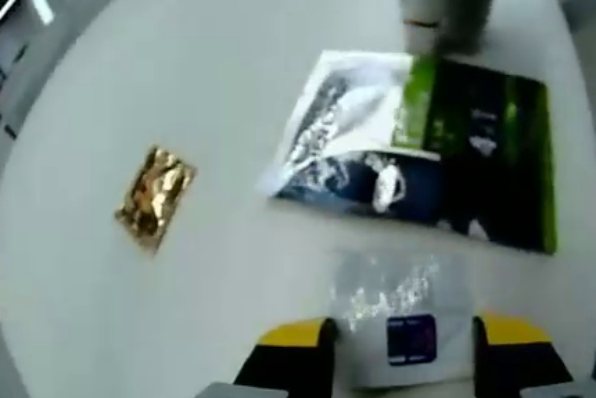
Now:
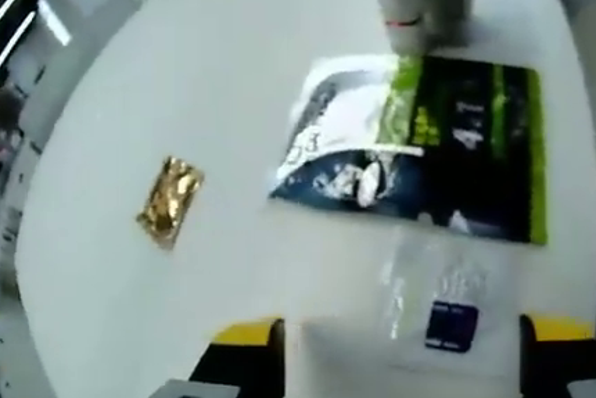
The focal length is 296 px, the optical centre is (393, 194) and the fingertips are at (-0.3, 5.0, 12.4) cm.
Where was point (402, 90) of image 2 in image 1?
[417, 93]
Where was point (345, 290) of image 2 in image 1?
[357, 298]
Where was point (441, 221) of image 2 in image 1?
[460, 228]
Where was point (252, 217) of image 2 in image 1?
[251, 217]
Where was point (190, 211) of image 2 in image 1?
[178, 209]
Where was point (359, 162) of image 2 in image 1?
[373, 164]
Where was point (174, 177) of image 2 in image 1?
[160, 171]
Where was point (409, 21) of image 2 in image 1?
[430, 23]
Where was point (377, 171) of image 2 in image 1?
[393, 174]
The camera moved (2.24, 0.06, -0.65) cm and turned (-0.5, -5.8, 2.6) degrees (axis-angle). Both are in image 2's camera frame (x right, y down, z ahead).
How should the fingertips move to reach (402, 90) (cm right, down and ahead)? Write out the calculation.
Same point in image 1: (417, 93)
Lens distortion: small
Corrected for the turn = (417, 93) rotated by (0.5, 5.8, -2.6) degrees = (443, 87)
Parallax in x = 443 - 402 = 41 px
Pixels from centre = 443 - 393 = 50 px
Depth = (focal length × move right - pixels from centre × move ahead) / parallax = (296 × 2.24 - 50 × (-0.65)) / 41 = (663.04 - (-32.5)) / 41 = 695.54 / 41 = 17.0 cm
Right of the camera ≈ 0.5 cm
Down from the camera ≈ -6.2 cm
Offset = (right, down, depth) - fingertips = (0.5, -6.2, 17.0) - (-0.3, 5.0, 12.4) = (0.8, -11.2, 4.6) cm
Is that point where the fingertips would close? no
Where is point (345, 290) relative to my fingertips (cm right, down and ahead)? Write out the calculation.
Same point in image 1: (357, 298)
Lens distortion: small
Corrected for the turn = (357, 298) rotated by (0.5, 5.8, -2.6) degrees = (392, 295)
Parallax in x = 392 - 345 = 47 px
Pixels from centre = 392 - 393 = -1 px
Depth = (focal length × move right - pixels from centre × move ahead) / parallax = (296 × 2.24 - (-1) × (-0.65)) / 47 = (663.04 - 0.65) / 47 = 662.39 / 47 = 14.1 cm
Right of the camera ≈ -2.4 cm
Down from the camera ≈ 4.8 cm
Offset = (right, down, depth) - fingertips = (-2.4, 4.8, 14.1) - (-0.3, 5.0, 12.4) = (-2.1, -0.2, 1.7) cm
Is that point where the fingertips would close? no
